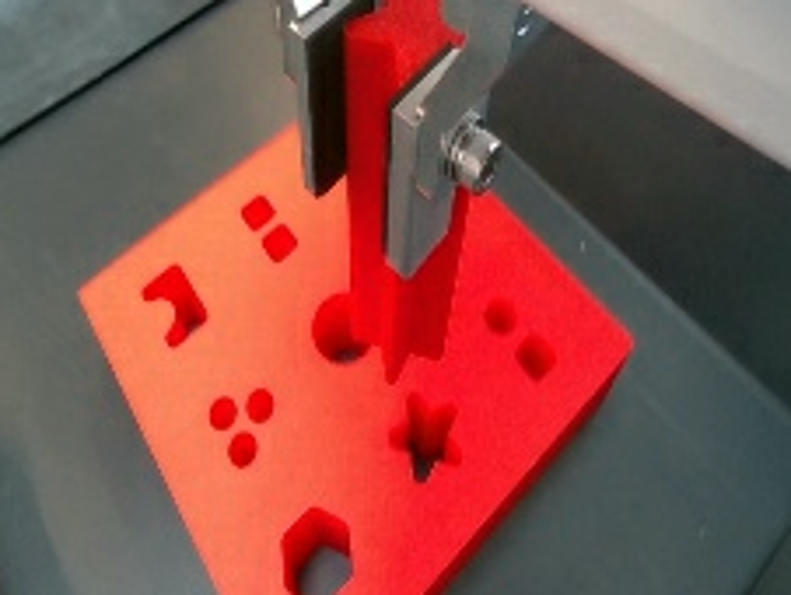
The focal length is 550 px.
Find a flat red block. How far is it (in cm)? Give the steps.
Location: (519, 432)
Opposite edges: (188, 205), (484, 531)
Size in pixels = sqrt((484 - 188)^2 + (531 - 205)^2) = 440 px
True size ≈ 23.0 cm
Distance = focal length * true size / size in pixels = 550 * 23.0 / 440 = 28.8 cm
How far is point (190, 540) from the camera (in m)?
0.313
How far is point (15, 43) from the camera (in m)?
0.462
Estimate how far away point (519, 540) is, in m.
0.301
